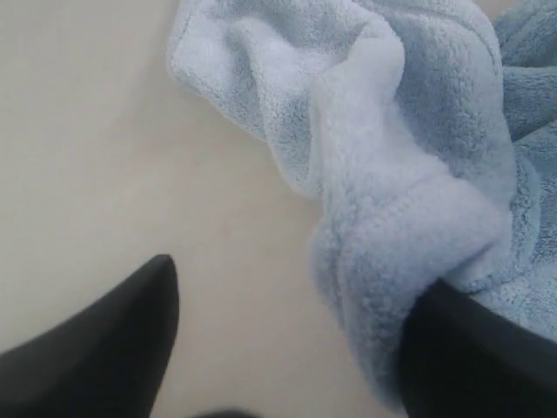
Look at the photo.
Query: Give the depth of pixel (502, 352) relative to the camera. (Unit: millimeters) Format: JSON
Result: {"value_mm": 68}
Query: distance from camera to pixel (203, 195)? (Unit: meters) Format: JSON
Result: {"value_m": 0.348}
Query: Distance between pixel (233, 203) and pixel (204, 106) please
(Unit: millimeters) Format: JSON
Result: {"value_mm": 88}
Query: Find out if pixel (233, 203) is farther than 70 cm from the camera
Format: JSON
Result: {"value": false}
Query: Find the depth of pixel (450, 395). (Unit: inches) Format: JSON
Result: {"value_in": 3.1}
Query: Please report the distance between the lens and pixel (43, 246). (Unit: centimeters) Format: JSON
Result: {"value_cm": 42.8}
